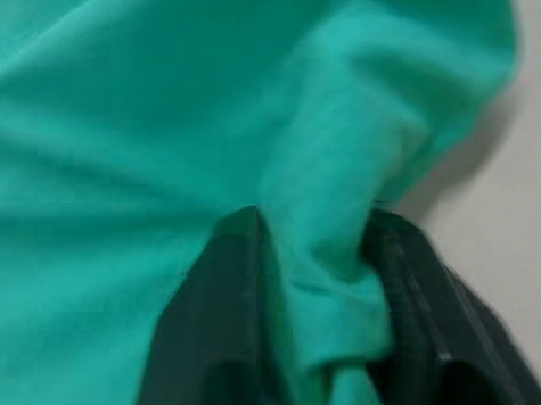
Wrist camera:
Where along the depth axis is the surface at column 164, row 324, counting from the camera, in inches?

2.5 in

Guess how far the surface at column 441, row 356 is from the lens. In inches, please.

2.4 in

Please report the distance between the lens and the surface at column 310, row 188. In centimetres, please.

7.4 cm

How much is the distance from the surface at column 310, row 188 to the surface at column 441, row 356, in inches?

1.2 in

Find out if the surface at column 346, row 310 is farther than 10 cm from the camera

No

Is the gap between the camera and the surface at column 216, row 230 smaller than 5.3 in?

Yes

